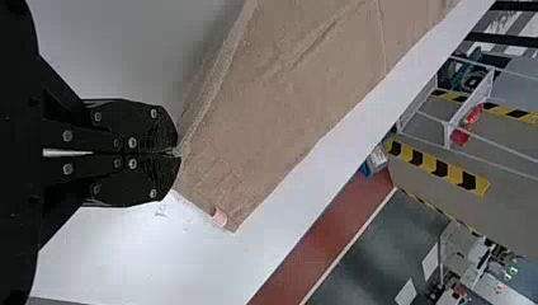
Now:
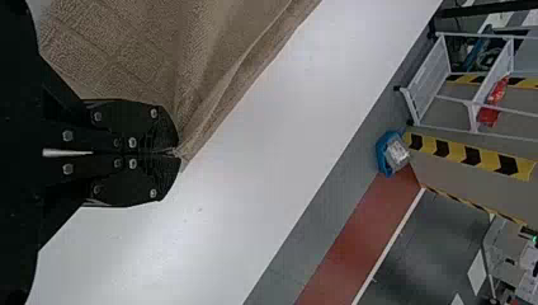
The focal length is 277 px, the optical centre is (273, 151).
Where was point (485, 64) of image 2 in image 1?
[468, 84]
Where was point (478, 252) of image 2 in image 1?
[435, 245]
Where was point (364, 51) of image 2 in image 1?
[362, 129]
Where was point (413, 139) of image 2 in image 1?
[393, 145]
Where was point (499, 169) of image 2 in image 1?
[461, 184]
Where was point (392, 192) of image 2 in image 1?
[368, 189]
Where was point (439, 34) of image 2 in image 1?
hidden
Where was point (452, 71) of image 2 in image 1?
[438, 87]
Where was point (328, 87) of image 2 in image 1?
[332, 156]
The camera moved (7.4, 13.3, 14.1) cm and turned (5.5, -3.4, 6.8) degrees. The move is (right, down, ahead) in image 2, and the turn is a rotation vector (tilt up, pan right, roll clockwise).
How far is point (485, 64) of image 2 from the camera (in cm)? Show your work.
Match in image 1: (468, 84)
Lens distortion: small
Corrected for the turn = (468, 84) rotated by (-5.5, 3.4, -6.8) degrees = (481, 85)
Disparity in y = 85 − 64 = 21 px
Pixels from centre = 85 − 151 = -66 px
Depth = (focal length × move down − pixels from centre × move ahead) ÷ disparity = (277 × 13.3 − (-66) × 14.1) ÷ 21 = (3684.1 − (-930.6)) ÷ 21 = 4614.7 ÷ 21 = 219.7 cm
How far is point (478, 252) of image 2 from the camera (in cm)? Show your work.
Match in image 1: (435, 245)
Lens distortion: small
Corrected for the turn = (435, 245) rotated by (-5.5, 3.4, -6.8) degrees = (477, 257)
Disparity in y = 257 − 252 = 5 px, too small to triangulate
Depth ≈ 506.8 cm
